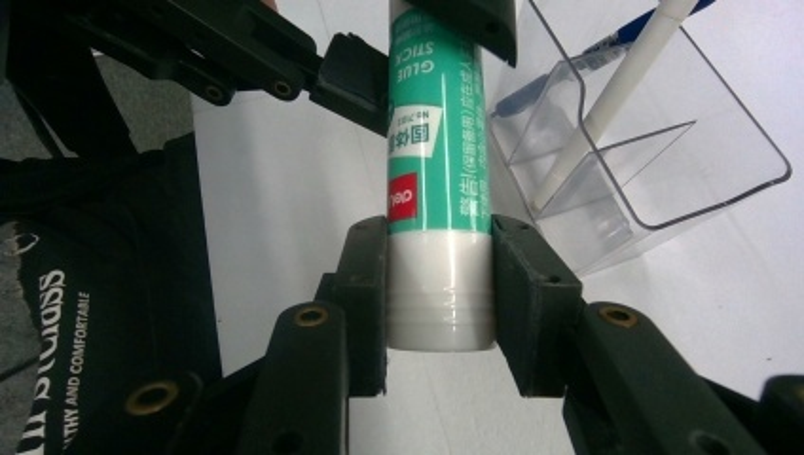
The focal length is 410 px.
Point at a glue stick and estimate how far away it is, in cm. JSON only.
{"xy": [438, 143], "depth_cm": 9.3}
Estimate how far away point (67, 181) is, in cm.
32.3
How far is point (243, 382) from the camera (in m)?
0.067
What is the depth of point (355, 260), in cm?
8.3
